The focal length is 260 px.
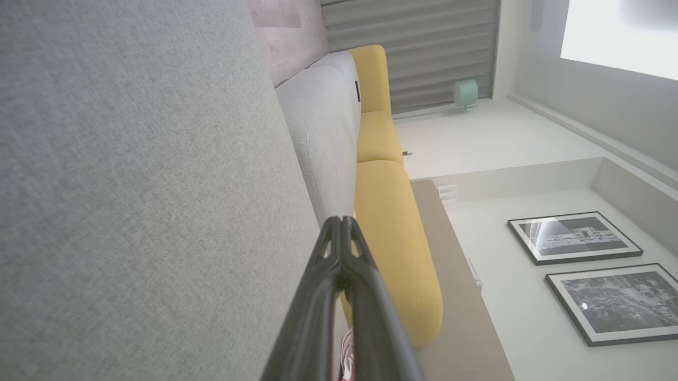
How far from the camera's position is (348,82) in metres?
1.565

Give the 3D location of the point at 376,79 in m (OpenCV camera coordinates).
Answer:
(0.398, -1.280, 2.688)

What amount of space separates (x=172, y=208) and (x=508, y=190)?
2.427 meters

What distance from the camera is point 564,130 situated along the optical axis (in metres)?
2.311

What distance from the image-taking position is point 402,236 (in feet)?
3.639

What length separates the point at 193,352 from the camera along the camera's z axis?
0.164 meters

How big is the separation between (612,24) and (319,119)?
9.279 feet

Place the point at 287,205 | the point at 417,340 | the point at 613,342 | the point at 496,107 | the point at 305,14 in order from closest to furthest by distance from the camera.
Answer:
1. the point at 287,205
2. the point at 417,340
3. the point at 613,342
4. the point at 305,14
5. the point at 496,107

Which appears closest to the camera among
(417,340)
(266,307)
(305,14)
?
(266,307)

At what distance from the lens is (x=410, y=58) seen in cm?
330.7

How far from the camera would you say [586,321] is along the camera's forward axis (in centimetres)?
120.5

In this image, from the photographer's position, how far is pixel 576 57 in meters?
2.310

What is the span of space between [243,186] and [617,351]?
174.5 cm

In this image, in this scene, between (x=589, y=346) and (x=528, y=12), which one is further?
(x=528, y=12)

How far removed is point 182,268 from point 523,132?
9.961ft

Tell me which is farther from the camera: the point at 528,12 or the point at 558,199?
the point at 528,12

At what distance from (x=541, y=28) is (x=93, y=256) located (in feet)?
13.085

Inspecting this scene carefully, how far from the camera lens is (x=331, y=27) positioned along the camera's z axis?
3.192 m

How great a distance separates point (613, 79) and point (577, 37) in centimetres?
64.4

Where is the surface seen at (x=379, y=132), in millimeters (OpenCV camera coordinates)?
(347, -593, 2204)

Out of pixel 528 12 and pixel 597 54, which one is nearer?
pixel 597 54

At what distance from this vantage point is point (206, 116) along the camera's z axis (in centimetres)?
20.1

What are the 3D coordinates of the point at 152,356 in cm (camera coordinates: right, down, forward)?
(-10.3, 8.6, 13.8)
